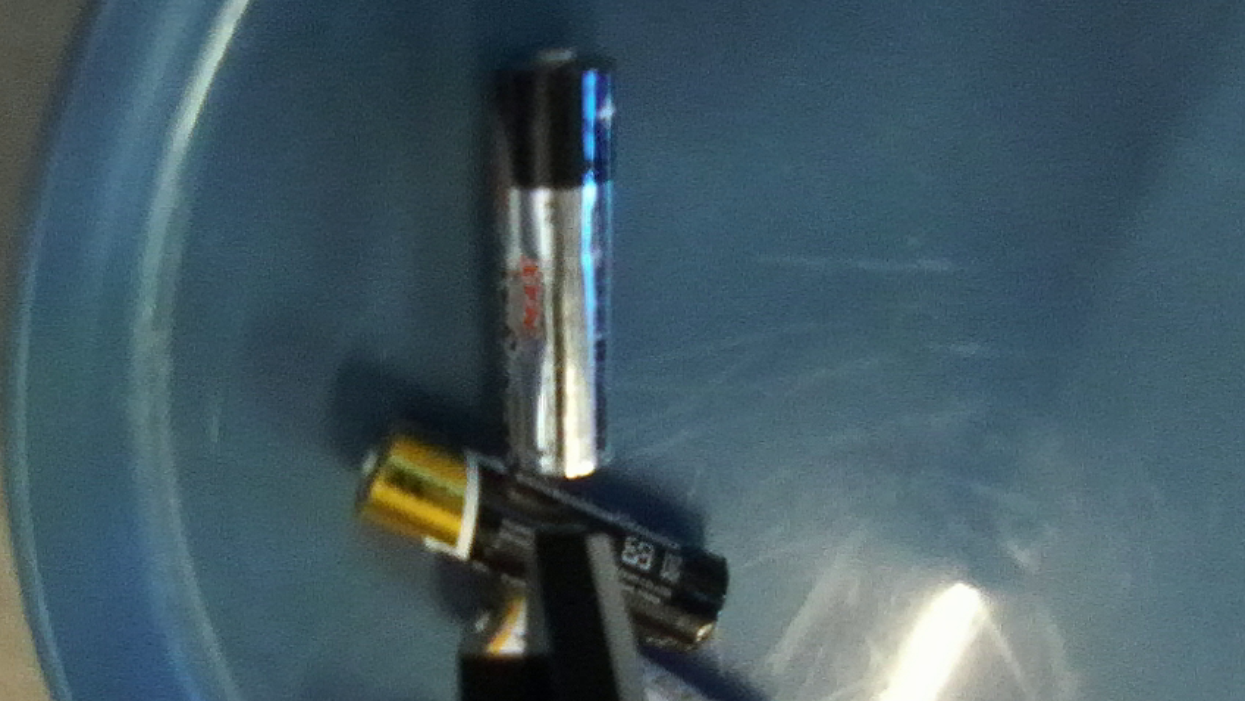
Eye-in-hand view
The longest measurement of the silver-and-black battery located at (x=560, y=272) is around 51 millimeters.
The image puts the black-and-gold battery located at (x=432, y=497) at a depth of 192 millimeters.
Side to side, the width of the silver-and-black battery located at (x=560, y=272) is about 13 millimeters.
